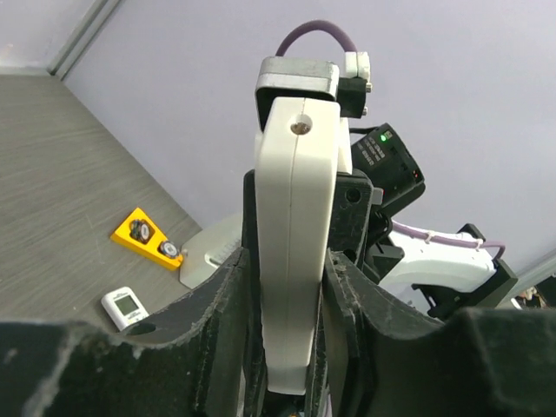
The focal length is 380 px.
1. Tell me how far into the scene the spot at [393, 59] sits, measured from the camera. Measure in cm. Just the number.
72.0
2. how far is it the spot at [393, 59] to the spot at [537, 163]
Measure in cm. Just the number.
35.7
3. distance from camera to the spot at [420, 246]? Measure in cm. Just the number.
39.3
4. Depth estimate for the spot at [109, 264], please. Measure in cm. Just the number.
60.7
